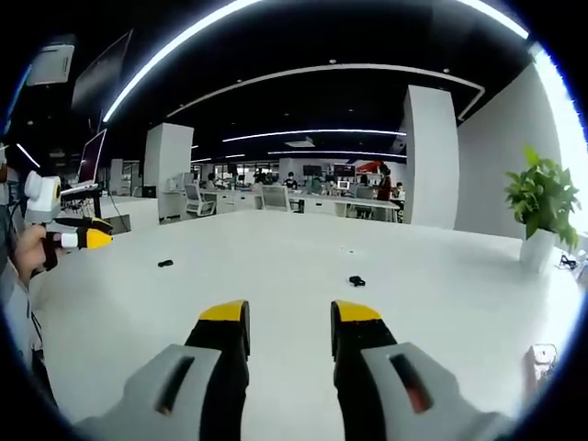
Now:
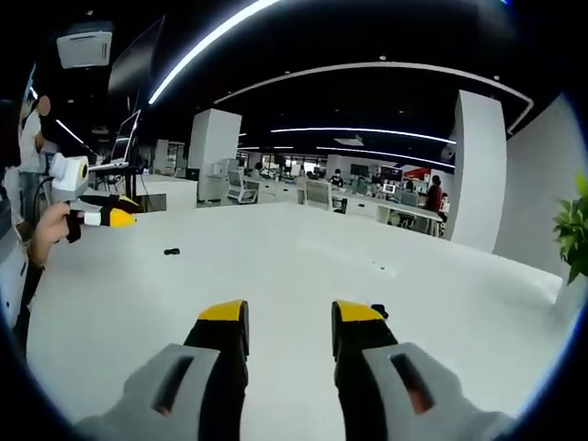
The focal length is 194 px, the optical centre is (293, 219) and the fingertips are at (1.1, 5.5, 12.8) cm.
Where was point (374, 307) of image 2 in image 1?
[352, 280]
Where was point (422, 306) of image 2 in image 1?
[395, 278]
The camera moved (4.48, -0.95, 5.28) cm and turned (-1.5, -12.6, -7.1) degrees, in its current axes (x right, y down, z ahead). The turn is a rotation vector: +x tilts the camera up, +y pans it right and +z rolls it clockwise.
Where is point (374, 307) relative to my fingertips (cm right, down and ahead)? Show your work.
Match in image 1: (352, 280)
Lens distortion: too large to triangulate
Depth: about 24.4 cm
Right of the camera: about 11.8 cm
Down from the camera: about 12.8 cm
From the fingertips = (right, down, depth) - fingertips = (11.8, 12.8, 24.4) - (1.1, 5.5, 12.8) = (10.7, 7.3, 11.6) cm
Would closing now pinch that exact spot? no
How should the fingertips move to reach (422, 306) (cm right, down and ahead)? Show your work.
Match in image 1: (395, 278)
Lens distortion: too large to triangulate
Depth: about 25.7 cm
Right of the camera: about 22.4 cm
Down from the camera: about 15.1 cm
From the fingertips = (right, down, depth) - fingertips = (22.4, 15.1, 25.7) - (1.1, 5.5, 12.8) = (21.3, 9.6, 12.9) cm
Would closing now pinch that exact spot? no
